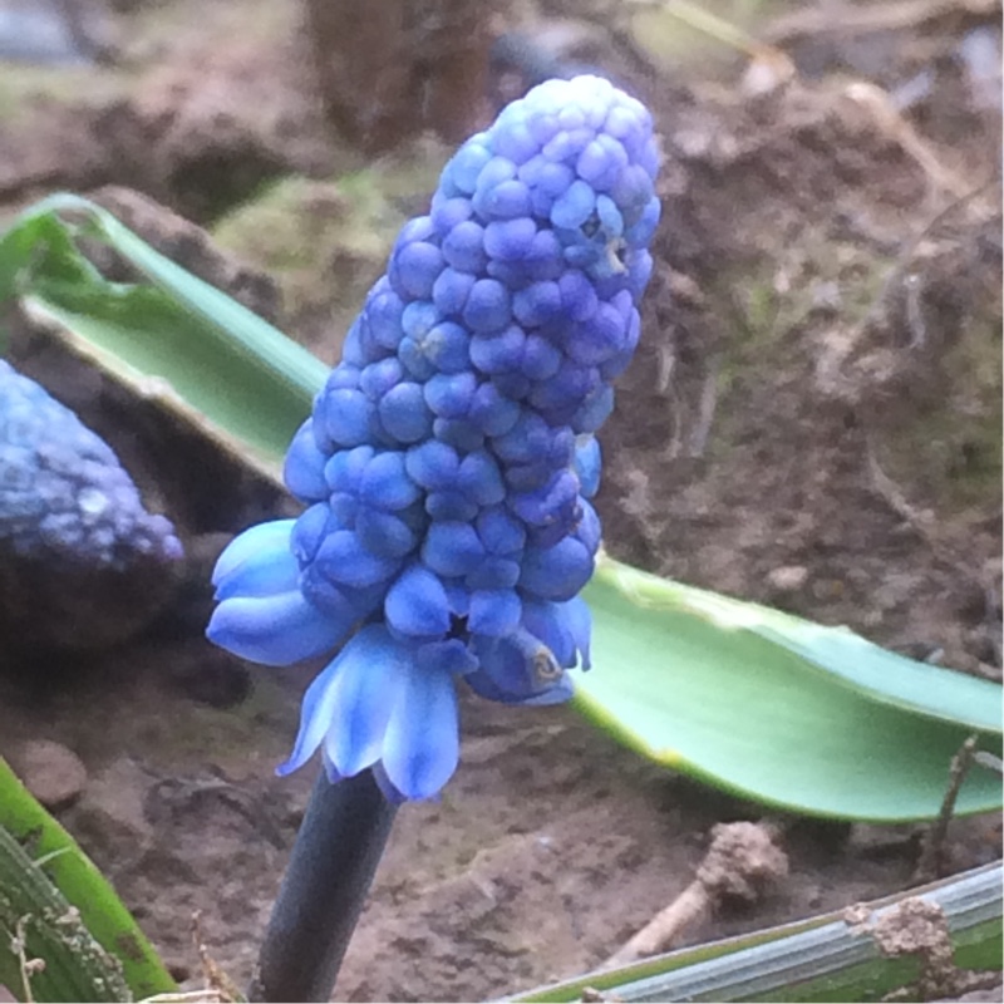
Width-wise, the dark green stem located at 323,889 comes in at 4mm.
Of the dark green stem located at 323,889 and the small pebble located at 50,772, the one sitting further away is the small pebble.
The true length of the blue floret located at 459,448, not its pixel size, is 34mm.
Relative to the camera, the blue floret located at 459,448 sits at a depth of 98mm.
